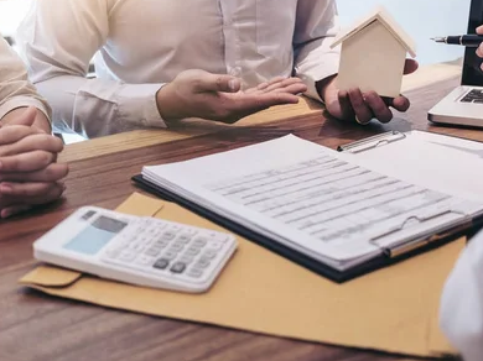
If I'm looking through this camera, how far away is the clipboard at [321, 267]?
Approximately 70.4 centimeters.
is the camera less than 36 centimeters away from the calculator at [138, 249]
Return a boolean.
False
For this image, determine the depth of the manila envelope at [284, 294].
Around 68.3 centimeters.
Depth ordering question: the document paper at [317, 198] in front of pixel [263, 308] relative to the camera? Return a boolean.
False
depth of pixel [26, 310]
It's roughly 68.4 centimeters from the lens.
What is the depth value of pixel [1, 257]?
Approximately 76.0 centimeters.
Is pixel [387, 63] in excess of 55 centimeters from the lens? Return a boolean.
True
